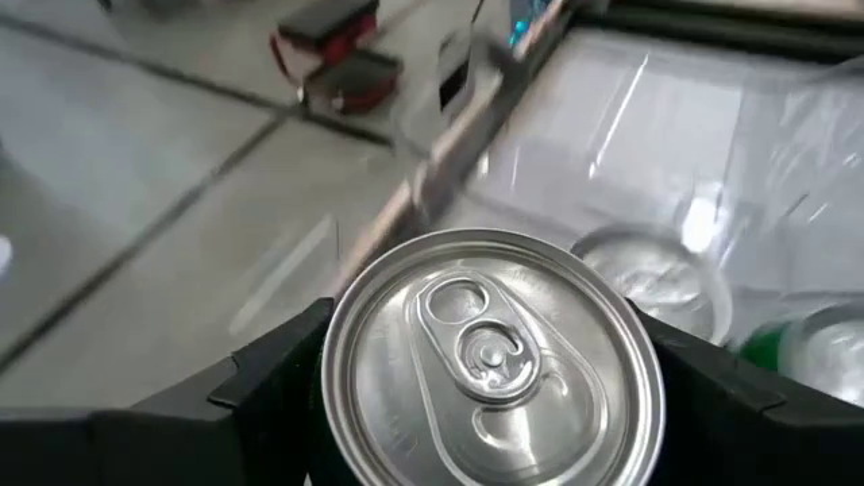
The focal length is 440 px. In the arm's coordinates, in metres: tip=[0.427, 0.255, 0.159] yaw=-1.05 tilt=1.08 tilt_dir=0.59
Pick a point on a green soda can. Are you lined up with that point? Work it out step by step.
Green soda can: pixel (493, 357)
Going straight down, the gripper lands at: (475, 322)
Offset right in the image ≈ 0.004 m
Offset up in the image ≈ -0.022 m
Image right, in the arm's axes = (cos(yaw), sin(yaw)) = (cos(-1.05), sin(-1.05)) = (0.498, -0.867)
Image up, in the arm's axes = (-sin(yaw), cos(yaw)) = (0.867, 0.498)
Move = offset right × image right + offset up × image up = 0.004 × (0.498, -0.867) + (-0.022) × (0.867, 0.498) = (-0.017, -0.014) m
Target = tip + move = (0.427, 0.255) + (-0.017, -0.014) = (0.410, 0.241) m
Length of the move = √((-0.017)² + (-0.014)²) = 0.022 m
Lined up (within 0.02 m)? 0.022 ≥ 0.02, so no
